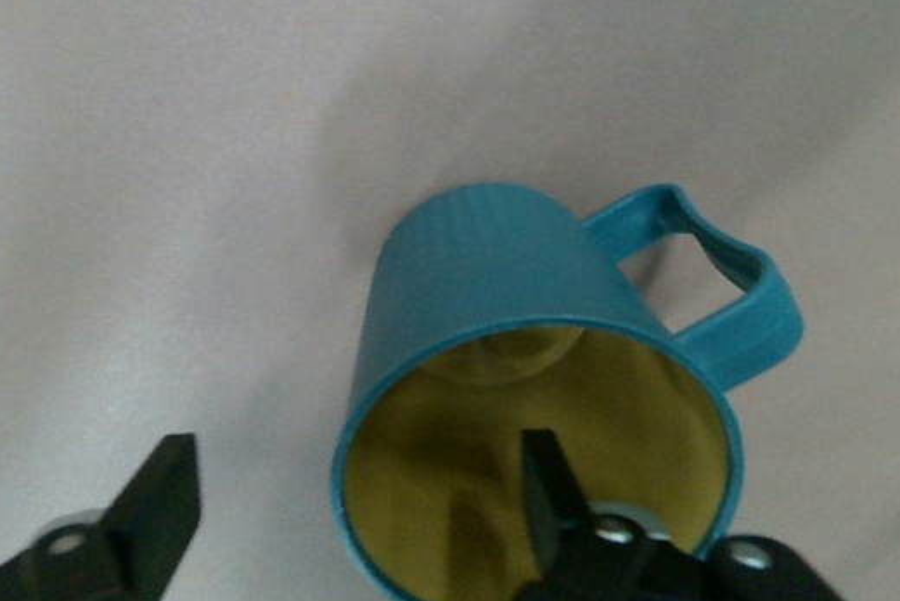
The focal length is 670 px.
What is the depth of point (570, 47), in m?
0.200
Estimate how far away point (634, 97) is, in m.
0.204
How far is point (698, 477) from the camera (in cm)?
14.6
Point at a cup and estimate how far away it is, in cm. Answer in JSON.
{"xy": [507, 324], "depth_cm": 11.9}
